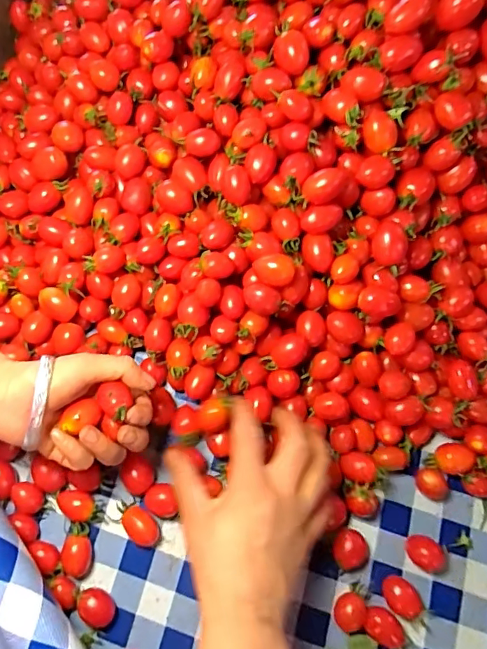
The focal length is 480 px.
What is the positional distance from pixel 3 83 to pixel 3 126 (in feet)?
0.157

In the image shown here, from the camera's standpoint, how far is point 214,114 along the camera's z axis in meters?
0.398

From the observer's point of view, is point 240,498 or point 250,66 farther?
point 250,66

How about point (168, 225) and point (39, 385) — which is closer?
point (39, 385)

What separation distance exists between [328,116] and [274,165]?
2.18 inches

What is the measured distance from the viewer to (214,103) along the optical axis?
395mm

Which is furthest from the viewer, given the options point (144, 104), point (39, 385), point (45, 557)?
point (144, 104)

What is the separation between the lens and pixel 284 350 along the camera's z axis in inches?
15.67

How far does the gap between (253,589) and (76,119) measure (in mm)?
397

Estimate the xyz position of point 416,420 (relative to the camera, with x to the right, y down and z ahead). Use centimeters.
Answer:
(13.8, 7.7, 43.1)

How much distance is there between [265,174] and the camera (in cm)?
38.4

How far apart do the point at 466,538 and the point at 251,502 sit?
0.220m

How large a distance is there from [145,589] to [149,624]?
0.025m

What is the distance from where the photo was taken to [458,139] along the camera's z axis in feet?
1.273

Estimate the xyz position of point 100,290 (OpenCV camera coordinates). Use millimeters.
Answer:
(-127, -31, 397)

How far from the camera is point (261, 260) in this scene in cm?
37.1

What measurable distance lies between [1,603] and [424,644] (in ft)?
1.064

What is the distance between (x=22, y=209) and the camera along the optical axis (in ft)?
1.355

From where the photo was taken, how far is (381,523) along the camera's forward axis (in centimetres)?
43.7

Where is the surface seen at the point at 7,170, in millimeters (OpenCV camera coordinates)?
(-230, -151, 422)

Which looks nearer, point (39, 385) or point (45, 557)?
point (39, 385)

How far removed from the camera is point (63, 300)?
1.272 ft

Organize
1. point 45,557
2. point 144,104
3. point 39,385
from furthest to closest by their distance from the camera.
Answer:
point 144,104, point 45,557, point 39,385
